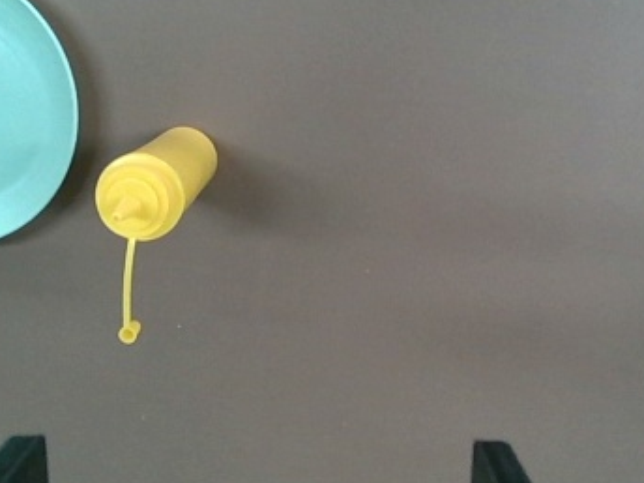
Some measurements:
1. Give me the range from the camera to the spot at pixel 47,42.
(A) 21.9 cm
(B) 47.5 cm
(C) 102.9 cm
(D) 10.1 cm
(B) 47.5 cm
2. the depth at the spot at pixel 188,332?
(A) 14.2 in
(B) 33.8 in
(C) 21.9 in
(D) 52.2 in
(C) 21.9 in
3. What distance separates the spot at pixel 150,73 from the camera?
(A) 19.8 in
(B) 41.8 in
(A) 19.8 in
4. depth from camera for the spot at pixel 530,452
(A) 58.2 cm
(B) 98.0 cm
(A) 58.2 cm
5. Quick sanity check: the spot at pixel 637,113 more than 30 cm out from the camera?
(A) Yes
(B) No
(A) Yes
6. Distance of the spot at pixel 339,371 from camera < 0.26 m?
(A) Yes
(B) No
(B) No
